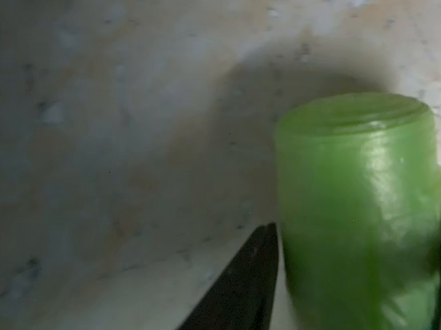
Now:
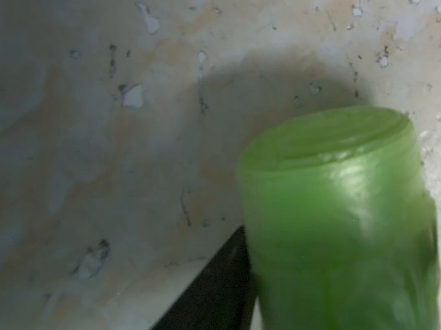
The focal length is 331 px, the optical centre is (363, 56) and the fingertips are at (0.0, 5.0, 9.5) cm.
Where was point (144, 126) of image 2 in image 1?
[67, 142]
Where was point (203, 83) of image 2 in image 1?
[124, 94]
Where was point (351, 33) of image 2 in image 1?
[269, 34]
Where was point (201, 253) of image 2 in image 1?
[135, 262]
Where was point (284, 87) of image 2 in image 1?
[206, 91]
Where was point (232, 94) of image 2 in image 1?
[155, 102]
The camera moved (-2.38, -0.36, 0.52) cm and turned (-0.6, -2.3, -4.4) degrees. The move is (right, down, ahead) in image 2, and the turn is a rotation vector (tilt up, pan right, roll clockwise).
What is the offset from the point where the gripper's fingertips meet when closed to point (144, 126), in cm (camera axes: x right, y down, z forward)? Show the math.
In image 1: (67, 142)
Lens distortion: small
Without the rotation = (67, 142) rotated by (0.6, 2.3, 4.4) degrees = (85, 114)
Parallax in x = 85 - 144 = -59 px
Pixels from centre = 85 - 363 = -278 px
Depth = (focal length · move right - pixels from centre · move ahead) / parallax = (331 · (-2.38) - (-278) · 0.52) / (-59) = (-787.78 - (-144.56)) / (-59) = -643.22 / (-59) = 10.9 cm
Right of the camera = (x - centre x) · depth / focal length = (144 - 363) · 10.9 / 331 = -7.2 cm
Down from the camera = (y - centre y) · depth / focal length = (126 - 56) · 10.9 / 331 = 2.3 cm
Offset = (right, down, depth) - fingertips = (-7.2, 2.3, 10.9) - (0.0, 5.0, 9.5) = (-7.2, -2.7, 1.4) cm
Would the fingertips close on that exact spot? no
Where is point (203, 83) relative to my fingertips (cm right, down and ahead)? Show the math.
In image 1: (124, 94)
Lens distortion: small
Without the rotation = (124, 94) rotated by (0.6, 2.3, 4.4) degrees = (142, 72)
Parallax in x = 142 - 203 = -61 px
Pixels from centre = 142 - 363 = -221 px
Depth = (focal length · move right - pixels from centre · move ahead) / parallax = (331 · (-2.38) - (-221) · 0.52) / (-61) = (-787.78 - (-114.92)) / (-61) = -672.86 / (-61) = 11.0 cm
Right of the camera = (x - centre x) · depth / focal length = (203 - 363) · 11.0 / 331 = -5.3 cm
Down from the camera = (y - centre y) · depth / focal length = (83 - 56) · 11.0 / 331 = 0.9 cm
Offset = (right, down, depth) - fingertips = (-5.3, 0.9, 11.0) - (0.0, 5.0, 9.5) = (-5.3, -4.1, 1.5) cm
Would the fingertips close on that exact spot? no
